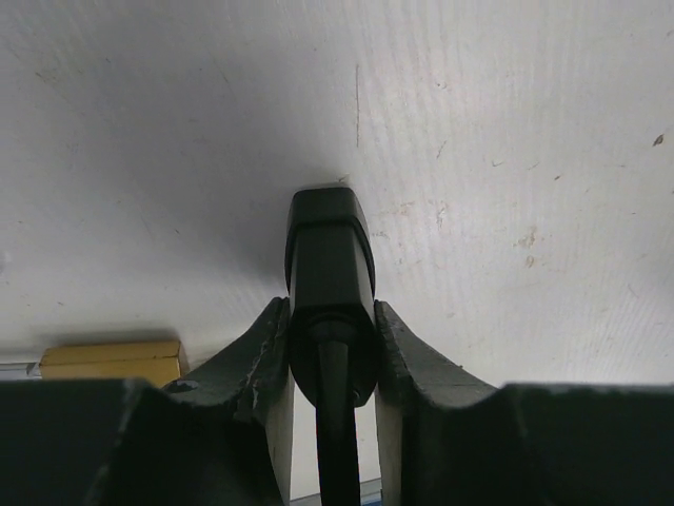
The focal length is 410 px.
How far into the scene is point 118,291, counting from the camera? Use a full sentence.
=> From the lens, point 118,291 is about 14.9 cm away.
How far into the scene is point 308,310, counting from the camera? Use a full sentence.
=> From the lens, point 308,310 is about 9.9 cm away.
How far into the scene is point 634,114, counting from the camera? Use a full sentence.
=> From the lens, point 634,114 is about 13.3 cm away.
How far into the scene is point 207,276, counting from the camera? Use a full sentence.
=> From the lens, point 207,276 is about 15.1 cm away.
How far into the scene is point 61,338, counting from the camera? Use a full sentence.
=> From the lens, point 61,338 is about 16.0 cm away.
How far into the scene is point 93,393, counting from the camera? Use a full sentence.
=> From the lens, point 93,393 is about 3.4 cm away.
